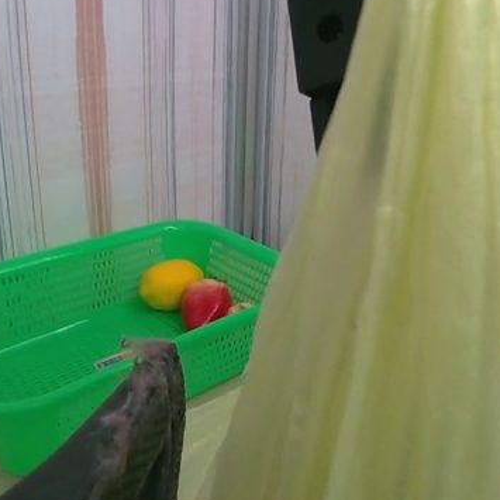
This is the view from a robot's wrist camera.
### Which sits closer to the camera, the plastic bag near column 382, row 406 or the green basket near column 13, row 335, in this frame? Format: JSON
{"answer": "plastic bag"}

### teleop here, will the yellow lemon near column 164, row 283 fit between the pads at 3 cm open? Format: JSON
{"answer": false}

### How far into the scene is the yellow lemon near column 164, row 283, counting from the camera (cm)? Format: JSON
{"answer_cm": 68.7}

